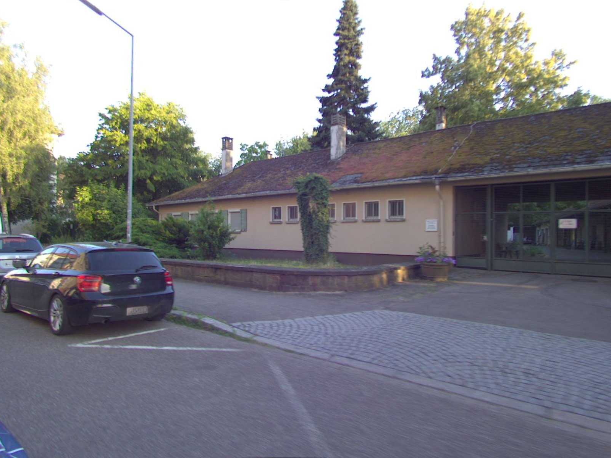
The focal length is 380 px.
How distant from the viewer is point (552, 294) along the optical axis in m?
8.69

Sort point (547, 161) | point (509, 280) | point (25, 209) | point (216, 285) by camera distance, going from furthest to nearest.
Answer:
point (25, 209), point (547, 161), point (509, 280), point (216, 285)

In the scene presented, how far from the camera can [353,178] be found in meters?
16.5

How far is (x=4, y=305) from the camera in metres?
7.15

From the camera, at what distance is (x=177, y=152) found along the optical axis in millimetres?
32995

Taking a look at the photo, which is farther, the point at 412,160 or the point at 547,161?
the point at 412,160

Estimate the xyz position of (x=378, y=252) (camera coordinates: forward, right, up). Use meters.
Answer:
(15.78, 2.99, -0.95)

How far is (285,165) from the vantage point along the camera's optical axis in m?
22.8

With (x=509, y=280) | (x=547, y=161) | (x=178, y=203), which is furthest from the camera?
(x=178, y=203)

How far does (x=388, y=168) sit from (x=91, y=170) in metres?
24.6

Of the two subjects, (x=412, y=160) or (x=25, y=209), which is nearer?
(x=412, y=160)

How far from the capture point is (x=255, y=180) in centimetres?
2203

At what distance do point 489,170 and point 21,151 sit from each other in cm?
2706

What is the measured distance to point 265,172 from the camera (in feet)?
75.1

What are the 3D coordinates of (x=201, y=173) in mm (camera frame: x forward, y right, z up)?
(32071, -8902, 4600)

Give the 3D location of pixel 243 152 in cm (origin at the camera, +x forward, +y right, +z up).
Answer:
(3784, -628, 745)

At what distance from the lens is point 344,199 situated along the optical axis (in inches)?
662

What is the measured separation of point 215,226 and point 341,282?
28.3 feet

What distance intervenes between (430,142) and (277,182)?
7676 millimetres

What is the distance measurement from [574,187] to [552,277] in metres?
7.13

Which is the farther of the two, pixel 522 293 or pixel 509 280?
pixel 509 280

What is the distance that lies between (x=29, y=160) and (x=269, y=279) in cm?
2426

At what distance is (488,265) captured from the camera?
1349cm
